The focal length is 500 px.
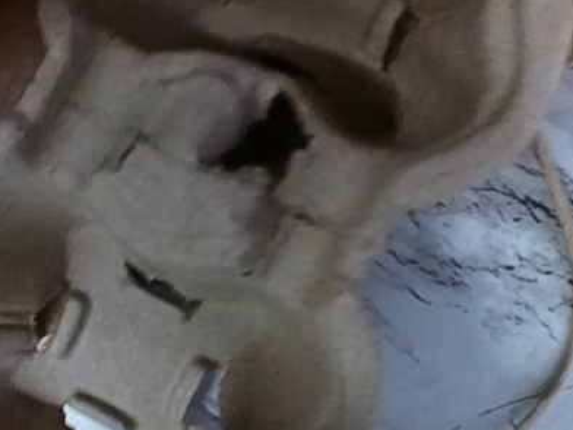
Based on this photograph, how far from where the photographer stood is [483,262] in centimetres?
12.9

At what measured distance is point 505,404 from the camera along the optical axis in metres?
0.12

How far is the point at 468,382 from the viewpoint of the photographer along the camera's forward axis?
12.4 centimetres

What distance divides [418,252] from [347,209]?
0.06 m

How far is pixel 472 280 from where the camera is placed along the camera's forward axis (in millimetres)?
128

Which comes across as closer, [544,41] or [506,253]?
[544,41]

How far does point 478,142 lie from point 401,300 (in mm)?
58

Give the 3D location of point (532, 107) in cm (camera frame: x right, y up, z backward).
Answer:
(4.6, 2.0, -8.5)

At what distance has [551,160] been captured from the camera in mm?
130

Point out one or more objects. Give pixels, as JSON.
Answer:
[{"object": "cardboard tray", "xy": [227, 173]}, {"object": "carrier", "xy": [154, 261]}]

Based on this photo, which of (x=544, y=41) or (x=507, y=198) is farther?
(x=507, y=198)

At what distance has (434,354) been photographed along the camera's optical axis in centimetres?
12.7

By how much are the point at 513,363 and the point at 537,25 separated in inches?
3.34

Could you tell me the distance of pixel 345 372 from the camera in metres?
0.08

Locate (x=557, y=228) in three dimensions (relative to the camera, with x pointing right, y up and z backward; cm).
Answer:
(7.5, -0.3, -12.6)

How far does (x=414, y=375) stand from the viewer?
0.13 m
